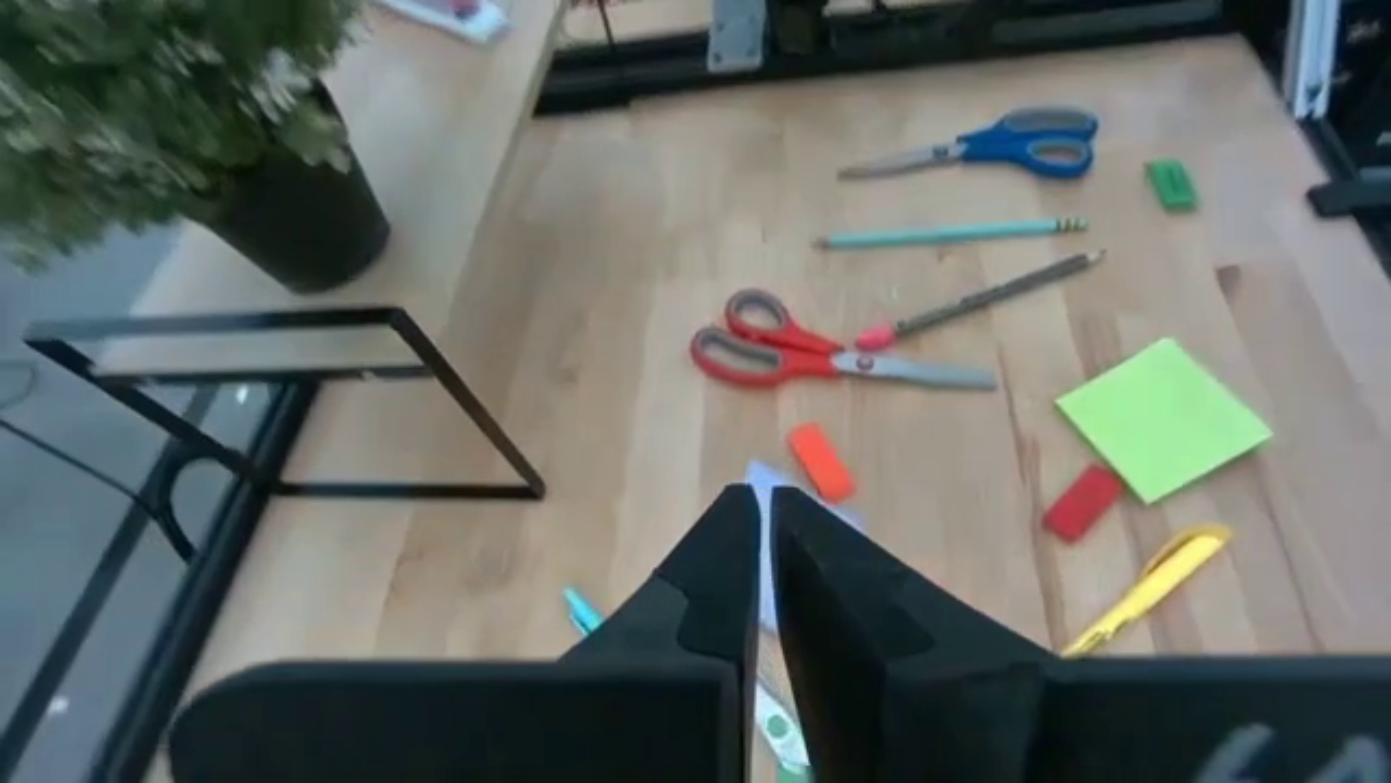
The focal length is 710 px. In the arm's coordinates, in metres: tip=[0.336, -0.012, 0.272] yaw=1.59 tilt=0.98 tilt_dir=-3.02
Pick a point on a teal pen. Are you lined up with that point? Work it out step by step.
Teal pen: pixel (857, 240)
Going straight down, the gripper lands at: (813, 778)
Error right in the picture ≈ 0.065 m
Error up in the picture ≈ 0.346 m
Picture right, in the arm's axes = (cos(yaw), sin(yaw)) = (cos(1.59), sin(1.59)) = (-0.019, 1.000)
Picture up, in the arm's axes = (-sin(yaw), cos(yaw)) = (-1.000, -0.019)
Move = error right × picture right + error up × picture up = 0.065 × (-0.019, 1.000) + 0.346 × (-1.000, -0.019) = (-0.347, 0.058) m
New position = tip + move = (0.336, -0.012) + (-0.347, 0.058) = (-0.011, 0.046) m
Length of the move = √((-0.347)² + 0.058²) = 0.352 m
Lined up (within 0.02 m)? 0.352 ≥ 0.02, so no
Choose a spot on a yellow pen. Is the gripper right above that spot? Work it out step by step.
Yellow pen: pixel (1196, 544)
Going straight down, the gripper lands at: (813, 778)
Error right in the picture ≈ 0.203 m
Error up in the picture ≈ 0.098 m
Picture right, in the arm's axes = (cos(yaw), sin(yaw)) = (cos(1.59), sin(1.59)) = (-0.019, 1.000)
Picture up, in the arm's axes = (-sin(yaw), cos(yaw)) = (-1.000, -0.019)
Move = error right × picture right + error up × picture up = 0.203 × (-0.019, 1.000) + 0.098 × (-1.000, -0.019) = (-0.102, 0.201) m
New position = tip + move = (0.336, -0.012) + (-0.102, 0.201) = (0.234, 0.189) m
Length of the move = √((-0.102)² + 0.201²) = 0.225 m
Lined up (within 0.02 m)? 0.225 ≥ 0.02, so no
